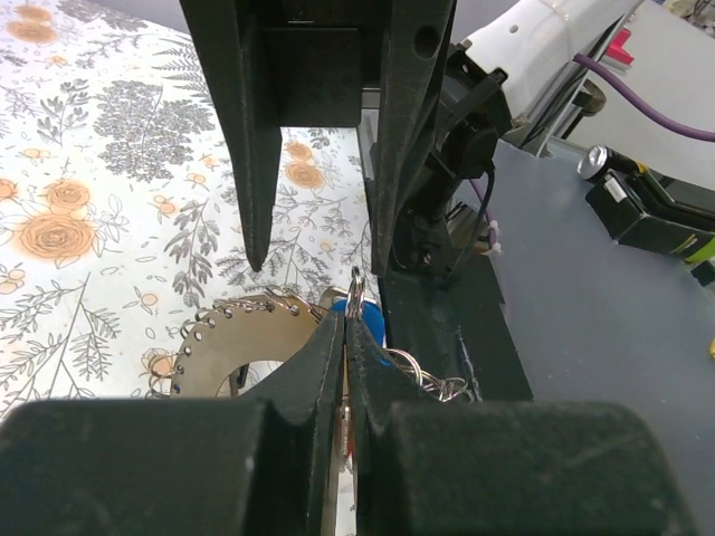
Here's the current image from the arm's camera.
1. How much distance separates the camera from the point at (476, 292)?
407 mm.
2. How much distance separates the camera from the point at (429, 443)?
31 mm.
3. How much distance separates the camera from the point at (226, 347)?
177 mm.
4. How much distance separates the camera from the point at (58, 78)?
394 mm.
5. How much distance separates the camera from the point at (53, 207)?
301 mm.
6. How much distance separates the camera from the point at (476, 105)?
338 mm.
